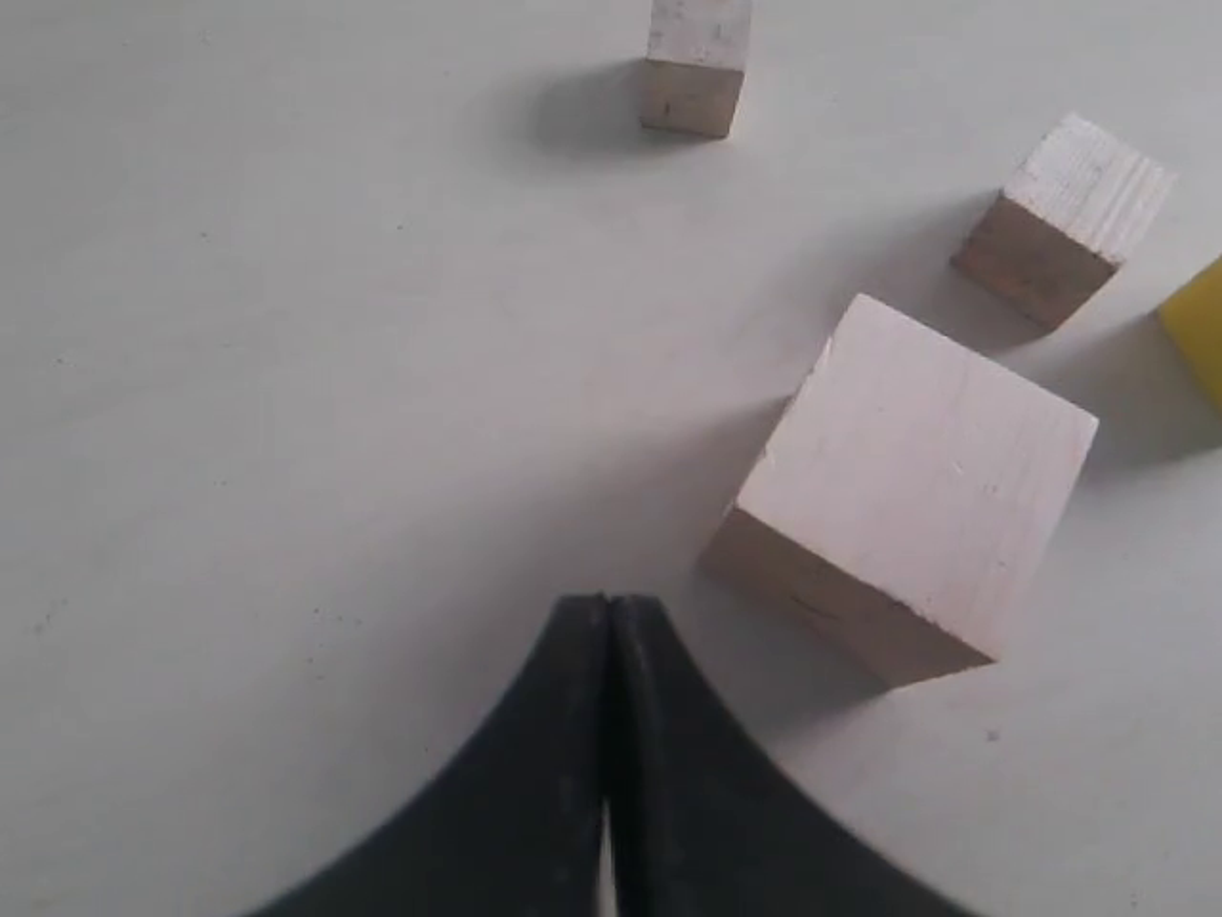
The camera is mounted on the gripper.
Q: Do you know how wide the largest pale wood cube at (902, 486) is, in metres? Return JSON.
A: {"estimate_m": 0.077}
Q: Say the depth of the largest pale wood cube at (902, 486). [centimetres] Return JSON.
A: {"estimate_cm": 25.8}
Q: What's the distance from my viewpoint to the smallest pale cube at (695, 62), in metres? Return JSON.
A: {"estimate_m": 0.364}
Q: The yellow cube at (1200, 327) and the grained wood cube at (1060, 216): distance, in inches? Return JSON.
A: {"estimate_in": 3.0}
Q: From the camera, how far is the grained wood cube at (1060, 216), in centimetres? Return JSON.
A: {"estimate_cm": 33.4}
